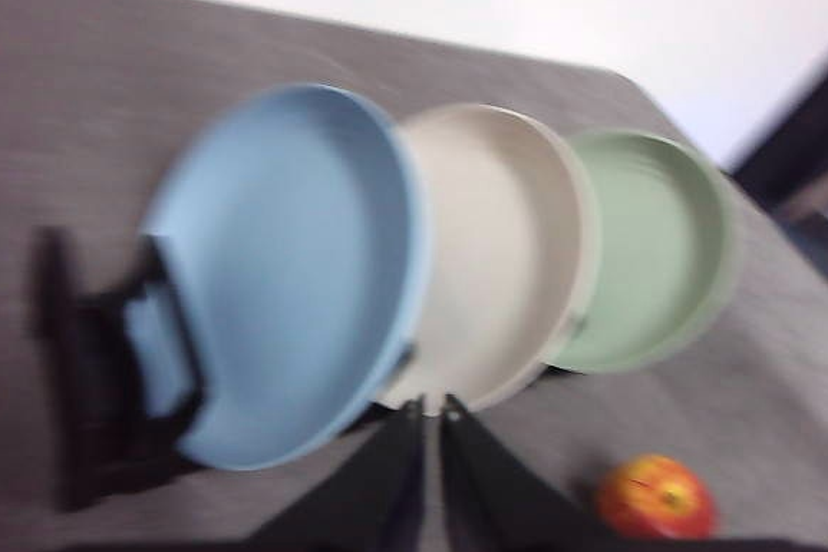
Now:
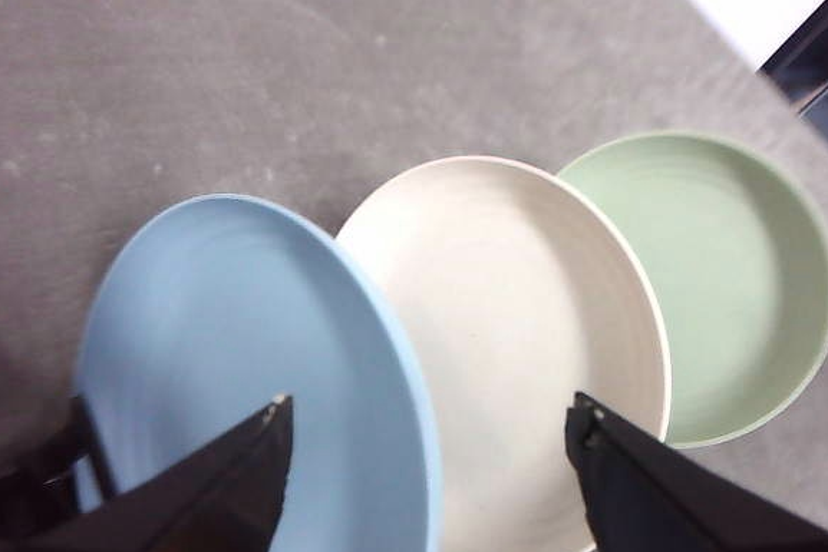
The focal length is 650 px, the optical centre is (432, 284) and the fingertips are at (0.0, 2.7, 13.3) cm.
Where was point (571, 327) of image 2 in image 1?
[528, 238]
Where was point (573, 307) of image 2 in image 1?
[531, 224]
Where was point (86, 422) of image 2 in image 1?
[159, 261]
